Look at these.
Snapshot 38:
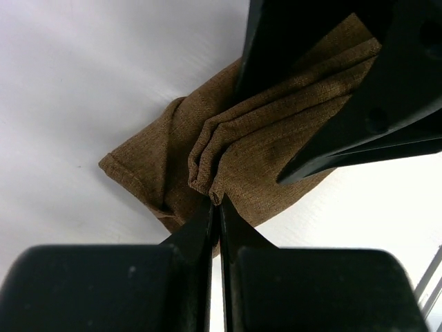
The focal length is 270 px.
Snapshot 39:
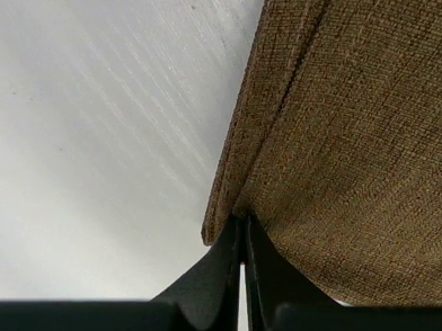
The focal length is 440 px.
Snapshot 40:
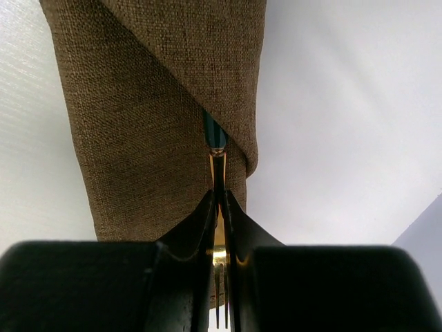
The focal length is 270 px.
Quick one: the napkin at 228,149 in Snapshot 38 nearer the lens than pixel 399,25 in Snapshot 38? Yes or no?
no
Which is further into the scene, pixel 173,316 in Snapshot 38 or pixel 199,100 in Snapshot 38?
pixel 199,100 in Snapshot 38
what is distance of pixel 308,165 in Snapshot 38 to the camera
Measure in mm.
128 mm
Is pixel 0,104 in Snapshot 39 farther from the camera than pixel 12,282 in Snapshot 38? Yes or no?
yes
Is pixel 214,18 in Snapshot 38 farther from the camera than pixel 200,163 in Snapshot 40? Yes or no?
yes
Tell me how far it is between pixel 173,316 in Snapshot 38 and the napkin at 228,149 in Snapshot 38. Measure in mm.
129 mm
